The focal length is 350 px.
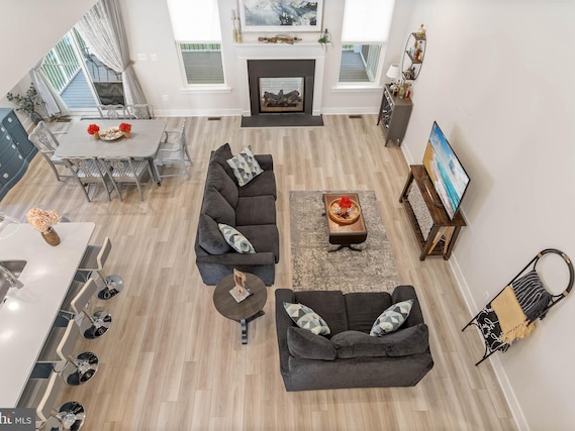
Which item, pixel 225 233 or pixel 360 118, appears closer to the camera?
pixel 225 233

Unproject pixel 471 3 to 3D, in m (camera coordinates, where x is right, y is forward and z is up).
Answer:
(2.30, 4.37, 2.66)

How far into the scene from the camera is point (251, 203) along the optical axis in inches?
205

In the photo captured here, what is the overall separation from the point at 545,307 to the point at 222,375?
3.29m

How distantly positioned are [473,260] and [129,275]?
15.1ft

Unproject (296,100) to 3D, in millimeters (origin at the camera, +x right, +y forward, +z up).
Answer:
(199, 7664, 2521)

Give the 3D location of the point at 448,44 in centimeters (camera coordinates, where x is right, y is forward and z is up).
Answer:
(231, 501, 245)

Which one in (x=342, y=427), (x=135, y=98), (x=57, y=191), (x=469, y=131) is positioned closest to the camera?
(x=342, y=427)

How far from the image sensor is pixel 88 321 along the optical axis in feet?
14.1

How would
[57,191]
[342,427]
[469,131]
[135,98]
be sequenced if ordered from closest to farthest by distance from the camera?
[342,427]
[469,131]
[57,191]
[135,98]

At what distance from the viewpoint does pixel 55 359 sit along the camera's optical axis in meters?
3.48

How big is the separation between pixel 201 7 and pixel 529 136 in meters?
5.75

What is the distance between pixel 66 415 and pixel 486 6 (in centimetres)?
643

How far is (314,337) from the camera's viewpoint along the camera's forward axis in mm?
3272

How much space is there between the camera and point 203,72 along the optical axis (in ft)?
25.5

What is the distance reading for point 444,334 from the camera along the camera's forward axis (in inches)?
169

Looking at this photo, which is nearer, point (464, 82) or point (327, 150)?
point (464, 82)

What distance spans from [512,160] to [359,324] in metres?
2.39

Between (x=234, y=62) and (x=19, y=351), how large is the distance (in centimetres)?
588

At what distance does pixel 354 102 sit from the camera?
7.69m

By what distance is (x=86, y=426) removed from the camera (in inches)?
141

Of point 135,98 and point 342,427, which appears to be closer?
point 342,427

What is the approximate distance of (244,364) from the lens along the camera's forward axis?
4029 millimetres
